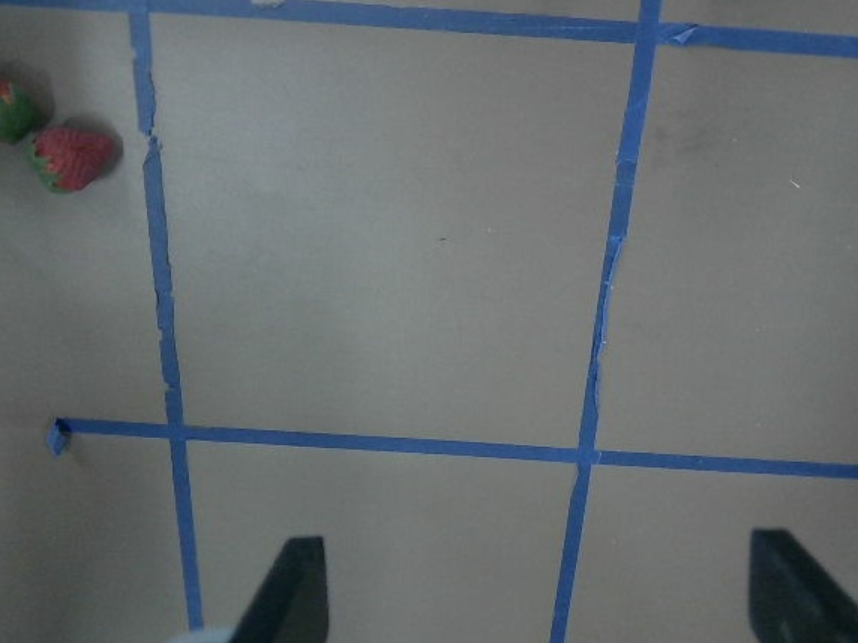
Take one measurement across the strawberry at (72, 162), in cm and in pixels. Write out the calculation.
True size ≈ 3.0 cm
Edge pixels: (72, 129), (72, 191)
Apparent size = 191 − 129 = 62 px
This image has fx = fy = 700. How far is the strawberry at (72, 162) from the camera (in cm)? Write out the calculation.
Depth = focal length × true size ÷ apparent size = 700 × 3.0 ÷ 62 = 33.9 cm
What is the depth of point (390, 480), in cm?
42.5
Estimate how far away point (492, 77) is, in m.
0.342
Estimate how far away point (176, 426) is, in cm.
41.3
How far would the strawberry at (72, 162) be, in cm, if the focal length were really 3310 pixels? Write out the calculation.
Depth = focal length × true size ÷ apparent size = 3310 × 3.0 ÷ 62 = 160.2 cm
